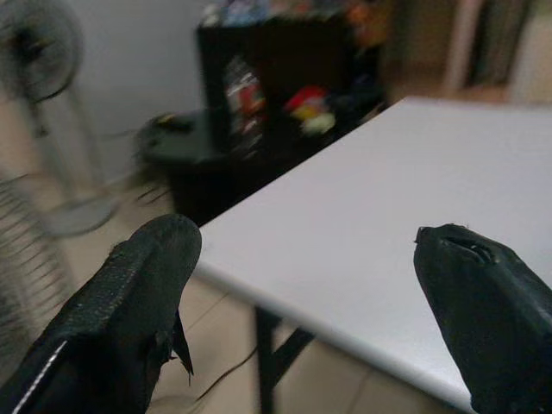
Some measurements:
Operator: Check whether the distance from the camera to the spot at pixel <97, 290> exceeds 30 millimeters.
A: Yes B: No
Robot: A
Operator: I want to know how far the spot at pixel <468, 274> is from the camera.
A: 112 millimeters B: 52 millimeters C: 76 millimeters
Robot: C
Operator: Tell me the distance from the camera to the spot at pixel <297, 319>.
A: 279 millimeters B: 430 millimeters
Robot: A
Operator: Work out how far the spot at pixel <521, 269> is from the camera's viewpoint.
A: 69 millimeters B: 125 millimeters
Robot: A
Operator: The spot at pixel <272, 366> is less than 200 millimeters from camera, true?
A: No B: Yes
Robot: A
